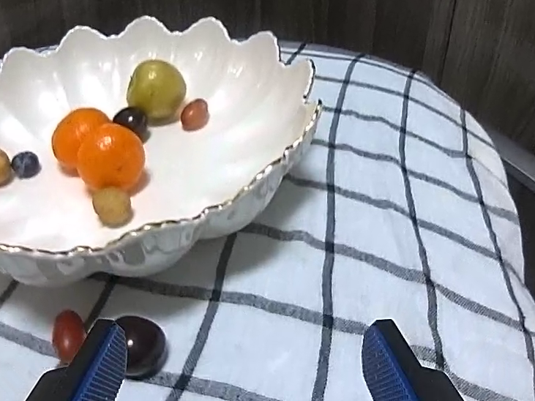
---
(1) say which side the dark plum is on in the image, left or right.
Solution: Left.
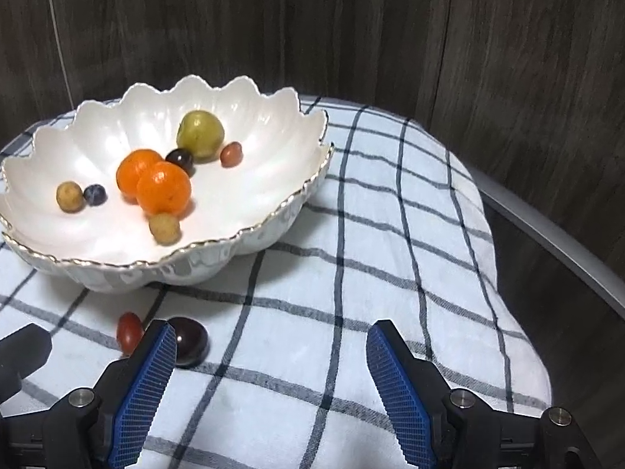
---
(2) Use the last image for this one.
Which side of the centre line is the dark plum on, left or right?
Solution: Left.
